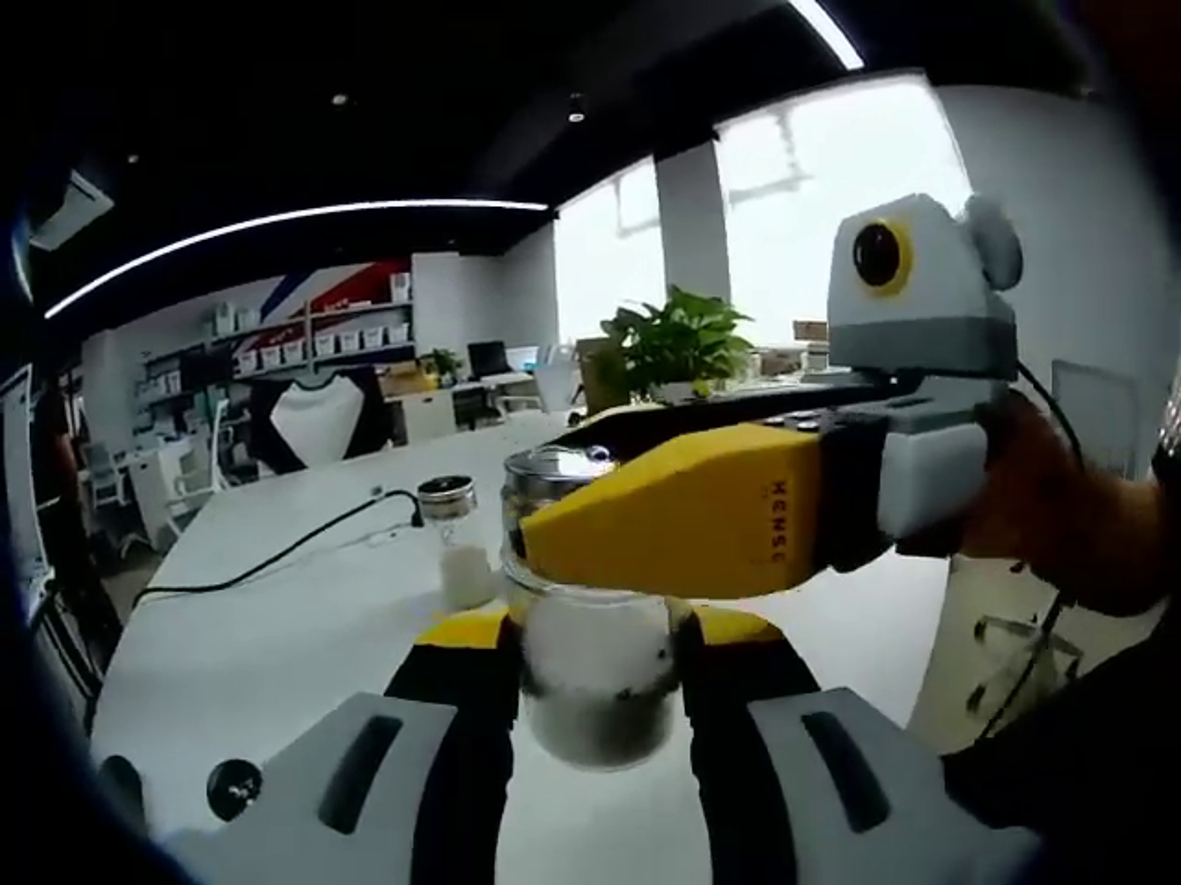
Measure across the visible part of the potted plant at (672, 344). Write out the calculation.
Real size ≈ 29.7 cm
Edges: (622, 360), (735, 326)
Apparent size = √((735 - 622)² + (360 - 326)²) = 118 px
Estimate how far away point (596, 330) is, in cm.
379.5
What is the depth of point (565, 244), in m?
3.92
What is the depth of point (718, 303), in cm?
85.0
